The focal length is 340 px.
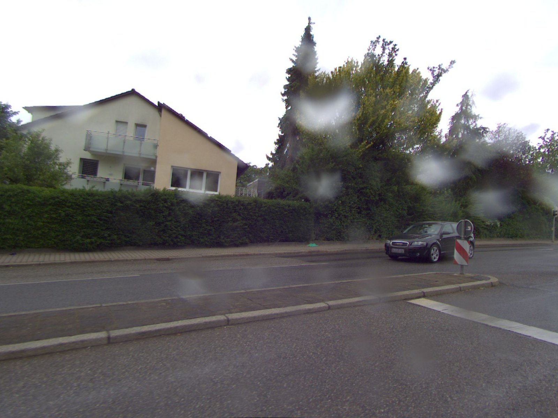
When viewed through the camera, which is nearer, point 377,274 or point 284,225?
point 377,274

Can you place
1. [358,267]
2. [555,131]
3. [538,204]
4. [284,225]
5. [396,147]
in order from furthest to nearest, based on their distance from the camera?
[555,131] → [538,204] → [396,147] → [284,225] → [358,267]

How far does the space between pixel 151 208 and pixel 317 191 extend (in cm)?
867

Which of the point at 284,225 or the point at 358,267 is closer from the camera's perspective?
the point at 358,267

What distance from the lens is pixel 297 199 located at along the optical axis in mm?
17872

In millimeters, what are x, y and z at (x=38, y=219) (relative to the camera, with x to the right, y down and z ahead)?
(-8176, 348, 11355)

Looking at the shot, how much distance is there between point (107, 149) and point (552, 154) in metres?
55.5

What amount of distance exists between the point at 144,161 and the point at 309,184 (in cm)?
1218

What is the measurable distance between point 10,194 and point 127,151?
37.3ft

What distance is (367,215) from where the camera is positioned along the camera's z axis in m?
21.8

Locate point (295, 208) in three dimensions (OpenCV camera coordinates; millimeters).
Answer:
(796, -15, 17158)

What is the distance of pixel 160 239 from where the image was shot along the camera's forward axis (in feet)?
44.4

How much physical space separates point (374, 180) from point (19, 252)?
670 inches

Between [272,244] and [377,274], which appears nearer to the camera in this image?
[377,274]

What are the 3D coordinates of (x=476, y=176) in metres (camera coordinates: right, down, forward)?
(15.50, -2.45, 27.63)

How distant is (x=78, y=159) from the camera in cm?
2246

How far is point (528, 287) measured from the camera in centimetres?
767

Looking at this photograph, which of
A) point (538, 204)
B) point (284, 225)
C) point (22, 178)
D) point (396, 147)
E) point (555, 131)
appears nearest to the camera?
point (22, 178)

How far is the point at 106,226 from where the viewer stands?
12501 millimetres

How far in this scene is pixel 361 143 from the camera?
64.5ft

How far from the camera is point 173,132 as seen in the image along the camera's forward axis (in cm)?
2244

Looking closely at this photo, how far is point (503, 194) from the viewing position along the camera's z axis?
93.4 ft

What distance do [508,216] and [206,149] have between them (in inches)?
983
